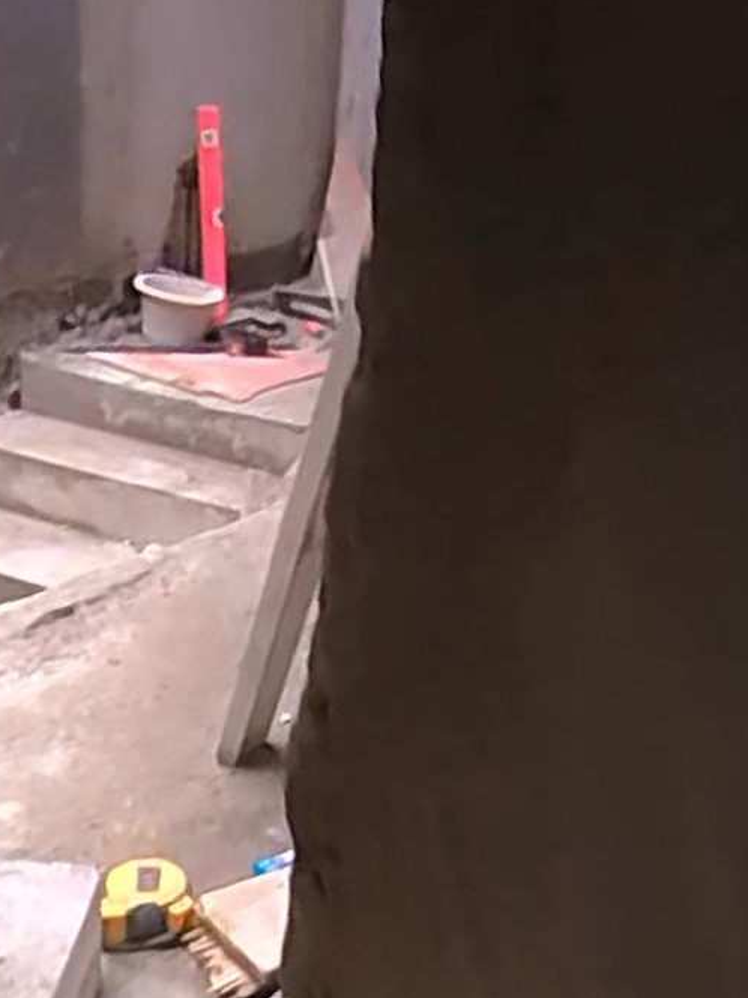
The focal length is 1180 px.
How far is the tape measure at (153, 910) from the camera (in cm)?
102.9
